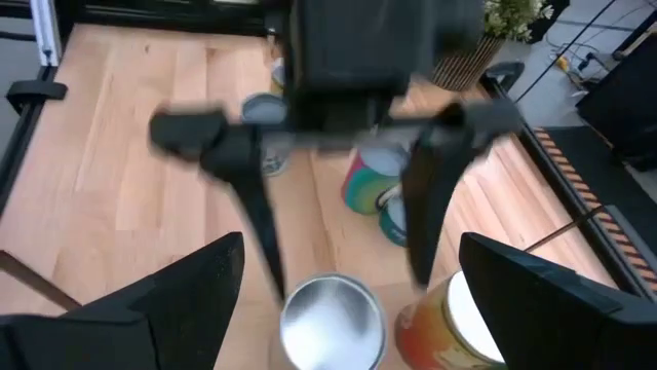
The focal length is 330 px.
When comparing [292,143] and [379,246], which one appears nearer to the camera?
[292,143]

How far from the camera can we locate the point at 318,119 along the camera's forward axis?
166 mm

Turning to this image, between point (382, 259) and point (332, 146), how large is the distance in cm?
25.3

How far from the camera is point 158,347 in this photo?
60 mm

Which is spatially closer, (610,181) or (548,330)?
(548,330)

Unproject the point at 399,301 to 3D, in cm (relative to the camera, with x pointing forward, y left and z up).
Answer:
(32.6, -7.2, -11.2)

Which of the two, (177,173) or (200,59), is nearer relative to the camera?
(177,173)

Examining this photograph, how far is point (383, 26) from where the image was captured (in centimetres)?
10.7

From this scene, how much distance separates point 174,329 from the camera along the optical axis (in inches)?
2.55

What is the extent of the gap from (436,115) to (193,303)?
15.6 centimetres

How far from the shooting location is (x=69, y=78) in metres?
0.46

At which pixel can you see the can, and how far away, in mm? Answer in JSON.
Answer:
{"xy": [331, 321], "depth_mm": 212}

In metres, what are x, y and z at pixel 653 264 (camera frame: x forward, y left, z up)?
(0.479, -0.475, -0.111)

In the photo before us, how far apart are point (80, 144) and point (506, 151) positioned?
631mm

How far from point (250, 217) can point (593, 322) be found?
0.442ft

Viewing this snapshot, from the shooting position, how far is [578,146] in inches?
83.28

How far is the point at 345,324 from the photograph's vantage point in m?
0.21

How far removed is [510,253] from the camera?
8.7 cm
